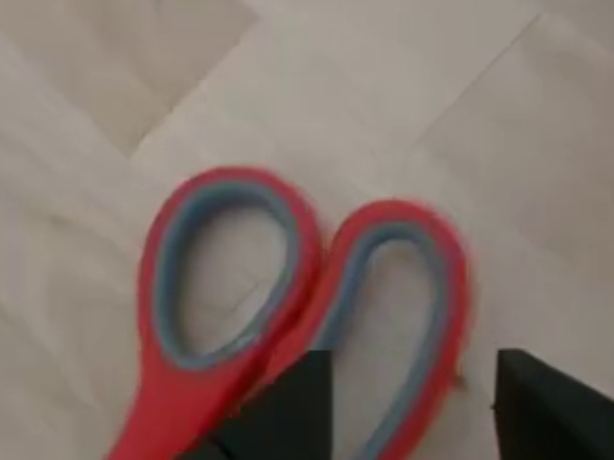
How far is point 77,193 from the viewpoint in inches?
6.49

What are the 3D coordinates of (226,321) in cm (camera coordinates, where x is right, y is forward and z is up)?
(-1.7, 15.1, -2.0)

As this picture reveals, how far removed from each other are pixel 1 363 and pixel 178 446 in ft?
0.16

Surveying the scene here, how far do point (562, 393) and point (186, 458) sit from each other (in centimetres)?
4.7

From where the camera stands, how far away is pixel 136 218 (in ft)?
0.53

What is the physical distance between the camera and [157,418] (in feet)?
0.46

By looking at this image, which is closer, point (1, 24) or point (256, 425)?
point (256, 425)

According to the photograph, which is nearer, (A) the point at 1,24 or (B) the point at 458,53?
(B) the point at 458,53

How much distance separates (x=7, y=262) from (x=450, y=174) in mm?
105

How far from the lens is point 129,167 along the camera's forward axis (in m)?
0.17

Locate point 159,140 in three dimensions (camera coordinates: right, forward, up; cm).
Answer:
(-3.5, 16.5, 2.1)

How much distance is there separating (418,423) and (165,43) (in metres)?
0.11

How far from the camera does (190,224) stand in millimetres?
153

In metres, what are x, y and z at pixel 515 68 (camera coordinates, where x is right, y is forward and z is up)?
(0.048, 0.156, 0.037)

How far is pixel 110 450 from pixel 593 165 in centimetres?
12.0

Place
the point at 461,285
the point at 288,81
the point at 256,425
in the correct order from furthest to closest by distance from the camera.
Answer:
the point at 288,81
the point at 461,285
the point at 256,425

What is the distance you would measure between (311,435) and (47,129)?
12.2 cm

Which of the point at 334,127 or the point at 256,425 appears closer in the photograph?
the point at 256,425

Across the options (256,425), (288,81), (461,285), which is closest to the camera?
(256,425)

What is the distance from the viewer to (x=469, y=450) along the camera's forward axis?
5.31 inches

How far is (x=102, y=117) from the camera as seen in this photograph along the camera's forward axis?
0.17 m

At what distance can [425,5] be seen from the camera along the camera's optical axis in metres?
0.16

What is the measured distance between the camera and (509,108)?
15.4 centimetres
